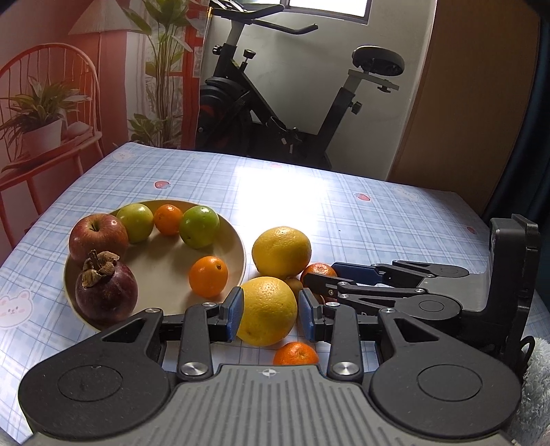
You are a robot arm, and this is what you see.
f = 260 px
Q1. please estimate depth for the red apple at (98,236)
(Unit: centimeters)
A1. Its depth is about 19.8 centimeters.

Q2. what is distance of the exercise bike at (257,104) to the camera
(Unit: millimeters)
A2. 1024 millimeters.

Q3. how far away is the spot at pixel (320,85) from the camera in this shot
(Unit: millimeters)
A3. The depth is 1116 millimeters.

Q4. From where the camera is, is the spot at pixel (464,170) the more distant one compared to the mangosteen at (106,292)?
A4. Yes.

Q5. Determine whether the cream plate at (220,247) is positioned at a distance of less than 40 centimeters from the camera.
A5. Yes.

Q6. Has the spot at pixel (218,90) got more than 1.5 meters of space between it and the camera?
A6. No.

